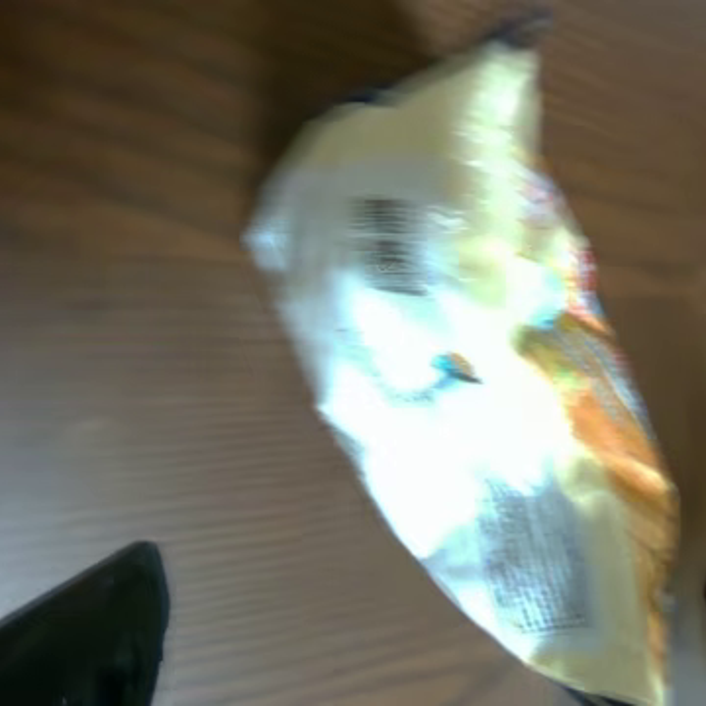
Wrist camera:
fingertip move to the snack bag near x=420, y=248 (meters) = 0.00 left / 0.02 up / 0.09 forward
